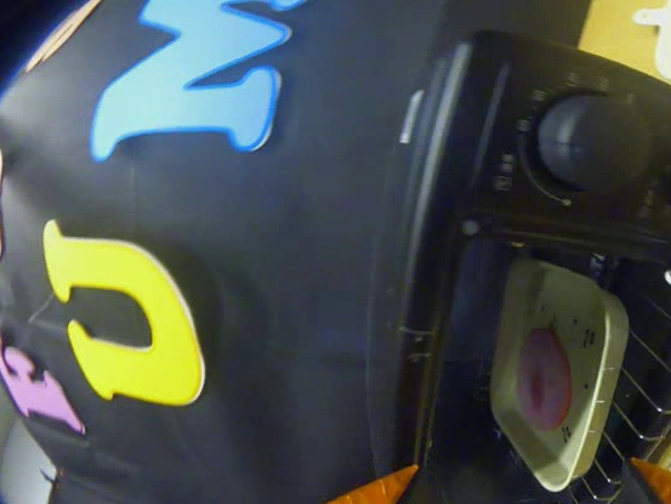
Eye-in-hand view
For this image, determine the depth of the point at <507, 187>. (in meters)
0.118

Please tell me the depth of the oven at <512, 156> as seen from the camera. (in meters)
0.113

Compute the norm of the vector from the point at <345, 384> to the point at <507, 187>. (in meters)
0.436

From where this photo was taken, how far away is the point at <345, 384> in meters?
0.492

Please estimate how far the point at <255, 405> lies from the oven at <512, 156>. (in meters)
0.510

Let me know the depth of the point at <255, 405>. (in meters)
0.509

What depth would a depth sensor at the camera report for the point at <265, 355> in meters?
0.477

